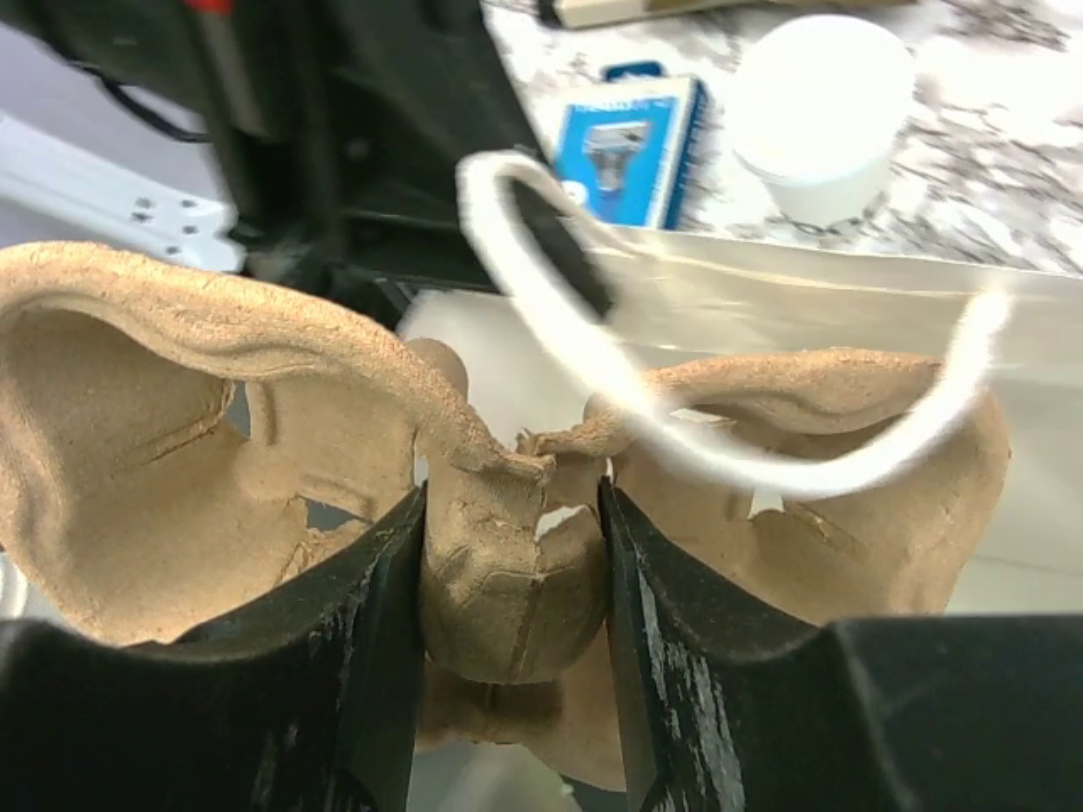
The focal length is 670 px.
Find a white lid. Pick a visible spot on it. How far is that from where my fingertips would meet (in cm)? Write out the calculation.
Where the fingertips would meet: pixel (518, 497), depth ≈ 14.9 cm
White lid: pixel (821, 97), depth ≈ 33.3 cm
Forward = object depth - fingertip depth = 33.3 - 14.9 = 18.4 cm
Right of the fingertips ≈ 14.5 cm
Down from the fingertips ≈ -17.7 cm
Total distance = √(forward² + right² + down²) = √(18.4² + 14.5² + (-17.7)²) = 29.4 cm
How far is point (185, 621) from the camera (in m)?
0.143
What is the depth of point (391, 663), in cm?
9.8
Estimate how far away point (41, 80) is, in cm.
39.6
